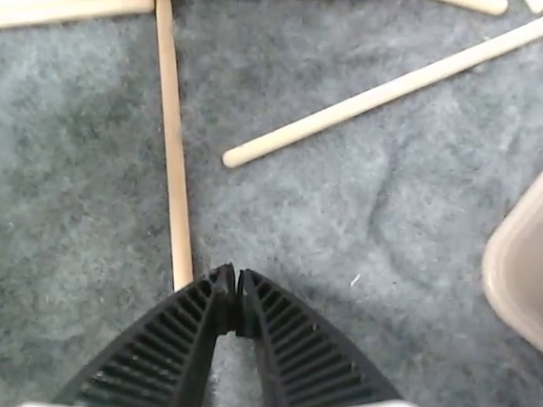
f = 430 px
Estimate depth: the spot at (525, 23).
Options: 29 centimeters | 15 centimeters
15 centimeters
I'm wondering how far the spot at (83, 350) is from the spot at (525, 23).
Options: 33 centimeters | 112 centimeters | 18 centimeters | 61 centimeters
18 centimeters
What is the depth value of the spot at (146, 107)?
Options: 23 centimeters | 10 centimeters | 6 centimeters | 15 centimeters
15 centimeters
